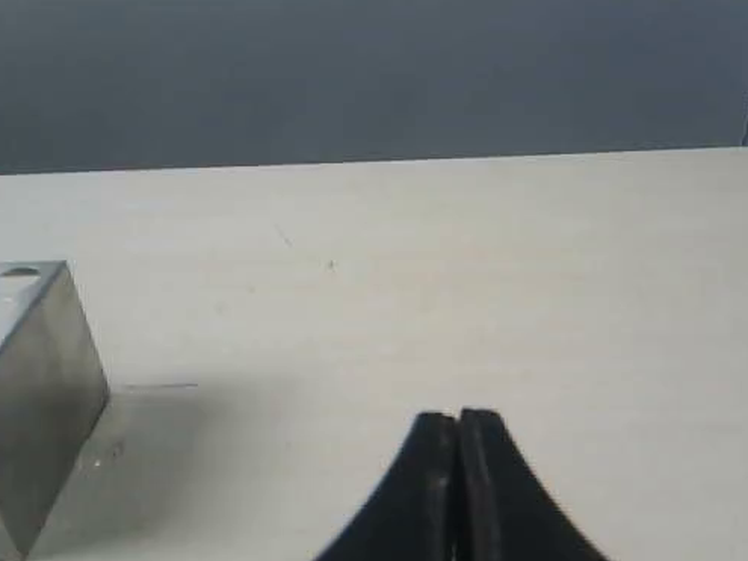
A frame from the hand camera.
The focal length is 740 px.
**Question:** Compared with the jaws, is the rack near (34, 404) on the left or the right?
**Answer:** Left

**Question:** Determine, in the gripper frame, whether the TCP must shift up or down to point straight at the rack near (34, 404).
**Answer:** Down

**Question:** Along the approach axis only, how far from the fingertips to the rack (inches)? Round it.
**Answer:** 8 inches

